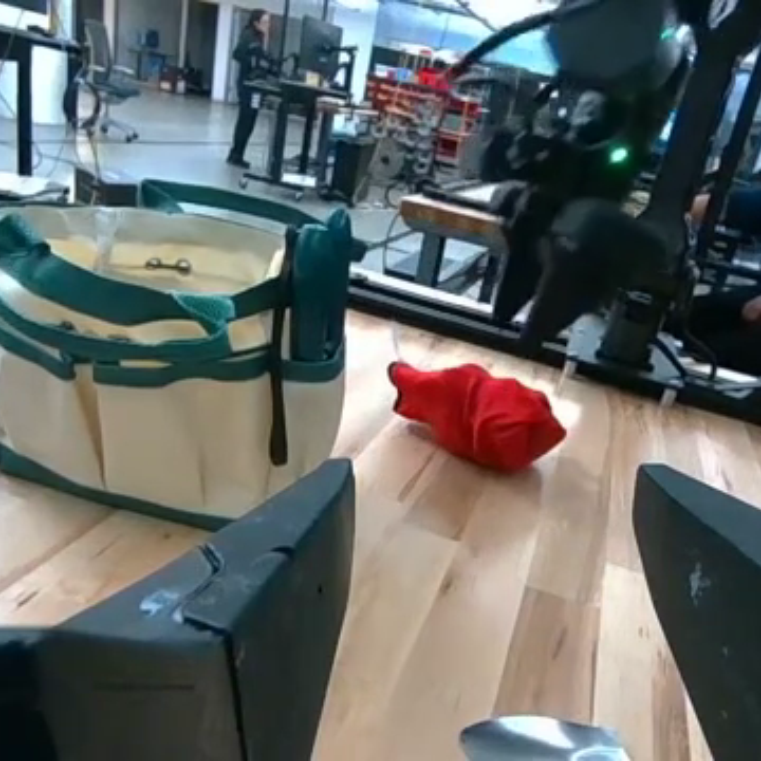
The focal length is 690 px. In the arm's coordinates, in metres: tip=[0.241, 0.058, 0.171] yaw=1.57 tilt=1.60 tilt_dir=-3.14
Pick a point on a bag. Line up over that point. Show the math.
Bag: pixel (161, 394)
Spot straight below the gripper: below the picture
Gap right in the picture ≈ -0.129 m
Gap up in the picture ≈ 0.215 m
Picture right, in the arm's axes = (cos(yaw), sin(yaw)) = (cos(1.57), sin(1.57)) = (0.001, 1.000)
Picture up, in the arm's axes = (-sin(yaw), cos(yaw)) = (-1.000, 0.001)
Move = gap right × picture right + gap up × picture up = -0.129 × (0.001, 1.000) + 0.215 × (-1.000, 0.001) = (-0.215, -0.129) m
Target = tip + move = (0.241, 0.058) + (-0.215, -0.129) = (0.026, -0.071) m
Length of the move = √((-0.215)² + (-0.129)²) = 0.251 m
Lined up to begin with (within 0.02 m)? 0.251 ≥ 0.02, so no
